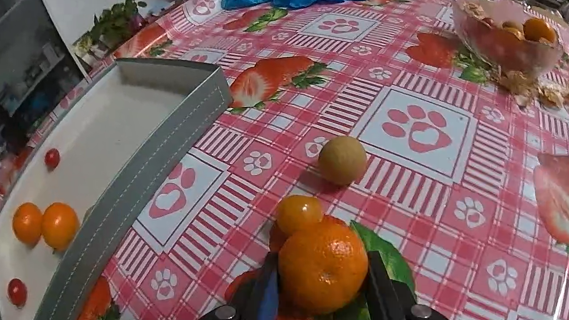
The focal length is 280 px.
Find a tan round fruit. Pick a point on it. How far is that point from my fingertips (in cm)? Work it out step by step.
Where the fingertips would meet: pixel (323, 267), depth: about 12.9 cm
Tan round fruit: pixel (341, 159), depth: about 14.1 cm
Ahead = object depth - fingertip depth = 14.1 - 12.9 = 1.2 cm
Right of the fingertips: about 1.0 cm
Down from the fingertips: about -5.3 cm
Straight-line distance = sqrt(ahead^2 + right^2 + down^2) = sqrt(1.2^2 + 1.0^2 + (-5.3)^2) = 5.5 cm
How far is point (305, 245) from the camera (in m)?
0.106
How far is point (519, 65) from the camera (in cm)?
17.9
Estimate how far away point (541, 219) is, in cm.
12.8
